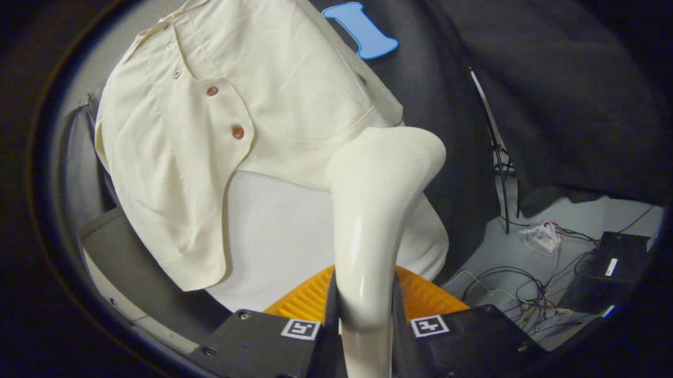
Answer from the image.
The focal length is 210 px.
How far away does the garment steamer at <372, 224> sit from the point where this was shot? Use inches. 4.4
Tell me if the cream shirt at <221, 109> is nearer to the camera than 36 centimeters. Yep.
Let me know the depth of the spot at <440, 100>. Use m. 0.550
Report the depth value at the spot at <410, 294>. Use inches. 3.7
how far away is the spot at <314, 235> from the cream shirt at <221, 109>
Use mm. 190
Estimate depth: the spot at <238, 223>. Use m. 0.210
